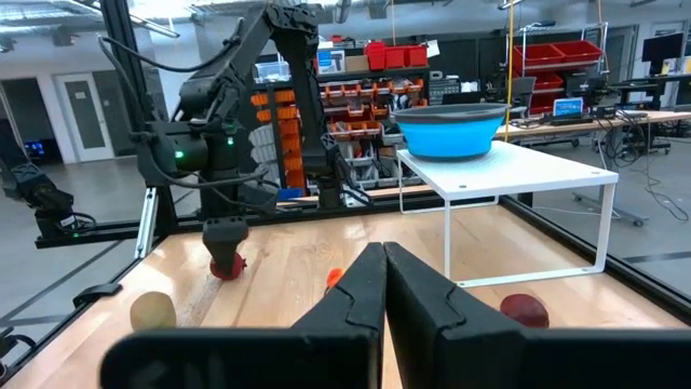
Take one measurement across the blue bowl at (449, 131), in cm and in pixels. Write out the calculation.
Real span ≈ 14.7 cm
Edges: (402, 130), (496, 130)
Span in the image = 496 − 402 = 94 px
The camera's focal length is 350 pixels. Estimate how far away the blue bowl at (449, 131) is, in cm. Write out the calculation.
Distance = focal length × real span / span in the image = 350 × 14.7 / 94 = 54.7 cm
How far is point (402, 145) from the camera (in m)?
2.258
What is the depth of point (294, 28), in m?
0.597
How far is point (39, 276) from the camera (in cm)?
247.5
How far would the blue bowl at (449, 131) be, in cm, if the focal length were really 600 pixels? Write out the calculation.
Distance = focal length × real span / span in the image = 600 × 14.7 / 94 = 93.8 cm
